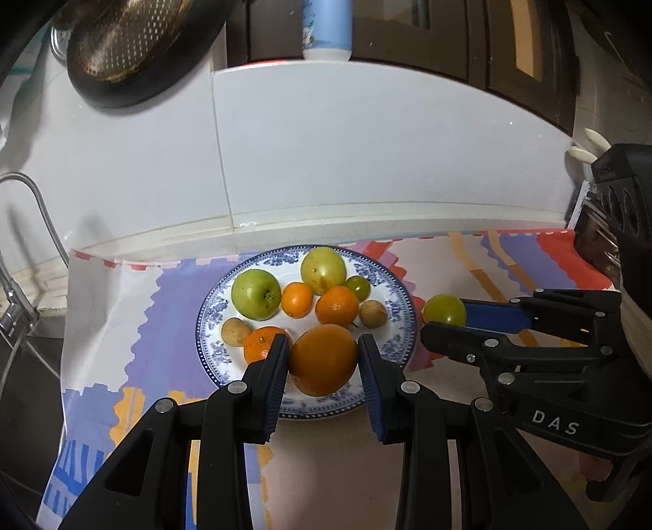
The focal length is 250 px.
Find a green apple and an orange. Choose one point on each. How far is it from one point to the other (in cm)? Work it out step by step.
Green apple: pixel (256, 289), depth ≈ 22.3 cm
Orange: pixel (322, 363), depth ≈ 10.4 cm
Difference in the image plane ≈ 6.6 cm
Depth difference = 22.3 - 10.4 = 11.9 cm
Total distance = √(difference in the image plane² + depth difference²) = √(6.6² + 11.9²) = 13.6 cm
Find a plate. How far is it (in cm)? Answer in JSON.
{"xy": [223, 361], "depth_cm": 19.8}
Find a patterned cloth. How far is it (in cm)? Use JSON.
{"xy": [130, 352], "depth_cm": 20.6}
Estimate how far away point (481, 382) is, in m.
0.182
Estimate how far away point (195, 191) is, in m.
0.271
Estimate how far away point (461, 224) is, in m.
0.344
